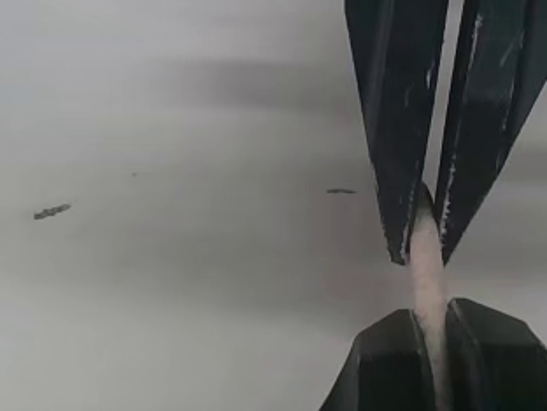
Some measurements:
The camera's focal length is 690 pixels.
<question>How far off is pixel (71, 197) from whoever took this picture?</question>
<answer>156 millimeters.</answer>
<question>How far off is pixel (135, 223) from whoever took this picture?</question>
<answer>148 millimeters.</answer>
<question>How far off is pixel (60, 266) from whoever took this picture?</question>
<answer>142 millimeters.</answer>
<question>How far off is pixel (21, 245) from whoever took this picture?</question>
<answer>148 millimeters.</answer>
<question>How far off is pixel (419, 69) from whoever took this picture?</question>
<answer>101 millimeters.</answer>
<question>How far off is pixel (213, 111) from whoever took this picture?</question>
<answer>171 millimeters.</answer>
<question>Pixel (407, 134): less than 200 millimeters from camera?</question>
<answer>yep</answer>
